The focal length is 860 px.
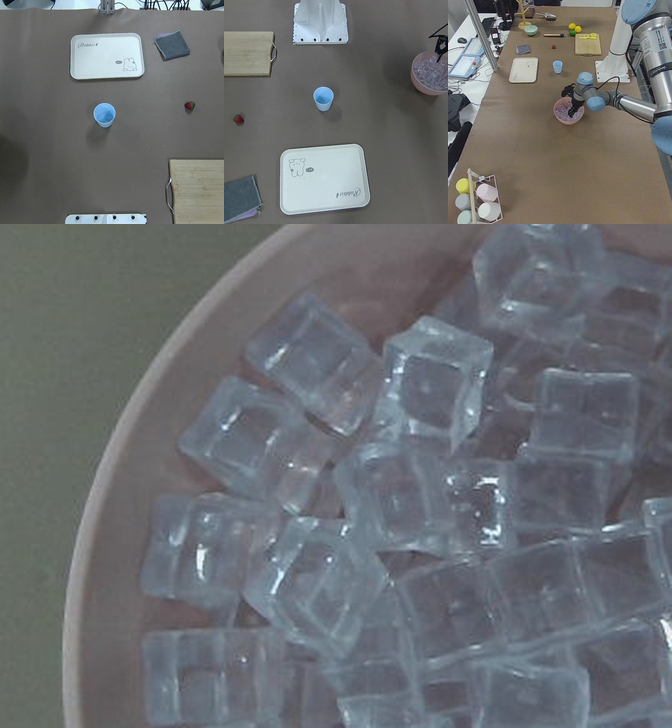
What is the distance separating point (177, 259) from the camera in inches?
10.91

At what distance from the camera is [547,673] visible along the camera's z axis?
0.647 ft

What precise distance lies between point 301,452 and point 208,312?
1.57 inches

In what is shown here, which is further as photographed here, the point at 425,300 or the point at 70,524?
the point at 70,524

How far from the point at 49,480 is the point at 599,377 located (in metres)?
0.173

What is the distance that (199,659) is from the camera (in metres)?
0.196

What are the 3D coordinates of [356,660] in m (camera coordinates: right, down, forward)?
(0.005, 0.043, 0.203)

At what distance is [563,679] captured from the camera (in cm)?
19.7

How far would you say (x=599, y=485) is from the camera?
20.6cm

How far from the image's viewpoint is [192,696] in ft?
0.640

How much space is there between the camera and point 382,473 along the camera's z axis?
0.200 m

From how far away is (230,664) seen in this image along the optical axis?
19.8cm

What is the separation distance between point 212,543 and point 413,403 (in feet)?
0.181

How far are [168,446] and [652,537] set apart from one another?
11.7 centimetres

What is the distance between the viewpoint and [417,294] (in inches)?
7.99

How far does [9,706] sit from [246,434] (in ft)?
0.454

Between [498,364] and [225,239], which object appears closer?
[498,364]

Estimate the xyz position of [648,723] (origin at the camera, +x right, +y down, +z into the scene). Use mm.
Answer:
(76, 61, 205)

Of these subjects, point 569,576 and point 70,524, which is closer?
point 569,576

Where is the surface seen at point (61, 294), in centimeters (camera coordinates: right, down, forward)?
(-8.7, -5.8, 28.3)

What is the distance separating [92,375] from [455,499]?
13.4 centimetres
